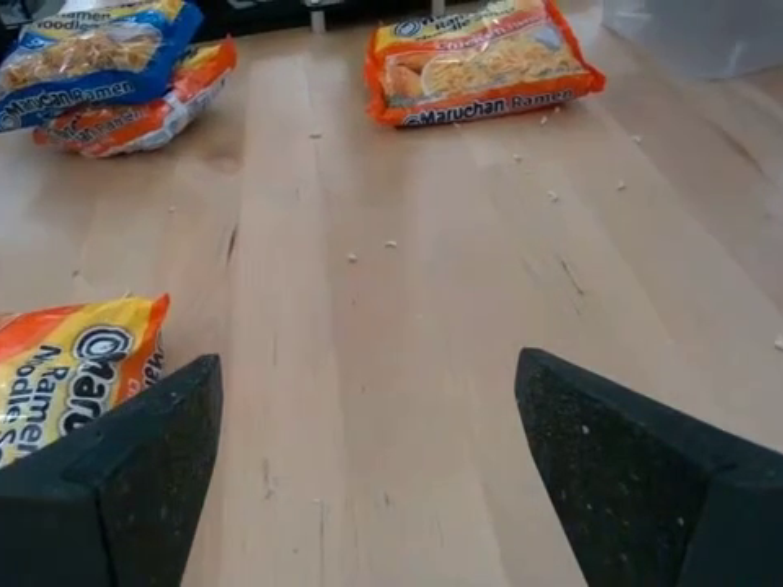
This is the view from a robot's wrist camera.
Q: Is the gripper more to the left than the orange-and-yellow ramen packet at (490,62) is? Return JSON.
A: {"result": true}
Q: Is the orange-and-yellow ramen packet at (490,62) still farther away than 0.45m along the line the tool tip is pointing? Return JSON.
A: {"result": false}
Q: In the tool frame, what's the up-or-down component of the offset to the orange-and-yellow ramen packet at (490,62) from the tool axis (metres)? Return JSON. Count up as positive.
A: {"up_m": 0.074}
